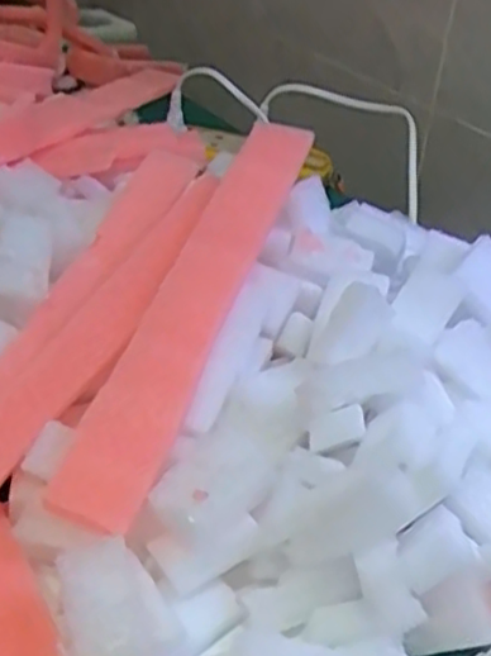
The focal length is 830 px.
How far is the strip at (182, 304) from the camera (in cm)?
46.2
